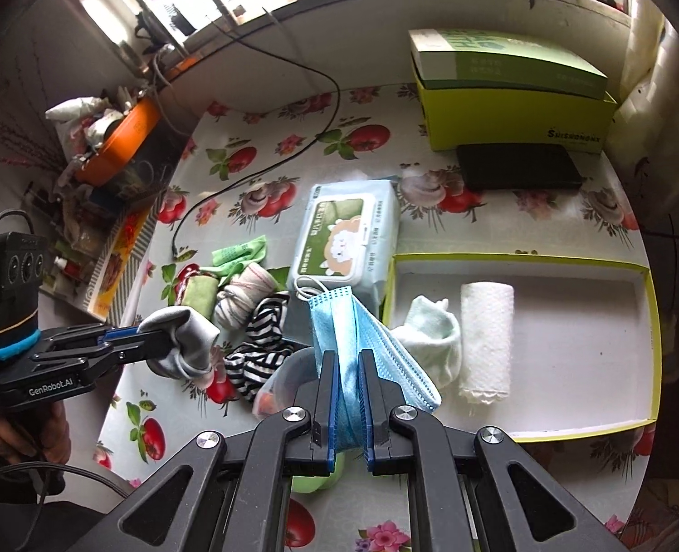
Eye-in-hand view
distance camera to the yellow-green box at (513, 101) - 23 centimetres.
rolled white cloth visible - True.
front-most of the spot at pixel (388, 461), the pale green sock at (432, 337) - The spot at pixel (388, 461).
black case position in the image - (518, 166)
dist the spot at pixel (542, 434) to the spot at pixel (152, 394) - 50 centimetres.
